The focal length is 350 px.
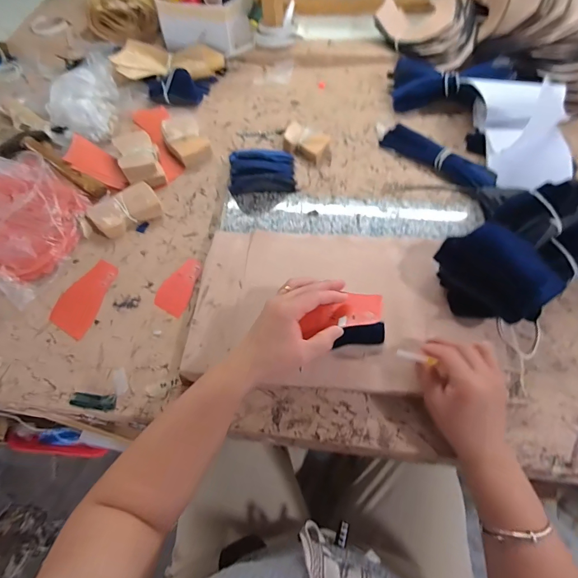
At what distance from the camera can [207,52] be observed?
28.55 inches

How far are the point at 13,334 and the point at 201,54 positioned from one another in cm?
63.4

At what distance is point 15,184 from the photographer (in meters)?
0.566

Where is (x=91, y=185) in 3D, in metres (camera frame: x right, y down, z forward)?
(-0.324, -0.171, 0.572)

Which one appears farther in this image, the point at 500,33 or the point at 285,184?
the point at 500,33

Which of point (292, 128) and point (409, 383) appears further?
point (292, 128)

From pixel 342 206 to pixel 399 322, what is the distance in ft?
0.662

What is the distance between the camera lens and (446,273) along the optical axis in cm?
44.6

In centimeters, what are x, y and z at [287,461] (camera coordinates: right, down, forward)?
(-0.3, 28.2, 59.6)

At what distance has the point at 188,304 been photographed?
1.612ft

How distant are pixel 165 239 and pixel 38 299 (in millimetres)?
190

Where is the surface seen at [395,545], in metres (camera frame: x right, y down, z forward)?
(0.143, 0.345, 0.495)

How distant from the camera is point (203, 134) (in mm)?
653

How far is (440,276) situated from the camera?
0.452m

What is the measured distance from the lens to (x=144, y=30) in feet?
2.546

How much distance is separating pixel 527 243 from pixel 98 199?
628 millimetres

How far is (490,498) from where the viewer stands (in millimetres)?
350

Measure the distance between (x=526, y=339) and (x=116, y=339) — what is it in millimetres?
526

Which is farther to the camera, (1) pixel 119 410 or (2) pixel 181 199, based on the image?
(2) pixel 181 199

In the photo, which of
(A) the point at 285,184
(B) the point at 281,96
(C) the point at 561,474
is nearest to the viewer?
(C) the point at 561,474

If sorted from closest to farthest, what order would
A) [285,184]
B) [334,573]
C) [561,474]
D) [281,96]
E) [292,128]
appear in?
1. [334,573]
2. [561,474]
3. [285,184]
4. [292,128]
5. [281,96]

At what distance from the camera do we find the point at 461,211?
1.735ft

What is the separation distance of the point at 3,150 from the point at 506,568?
896 millimetres
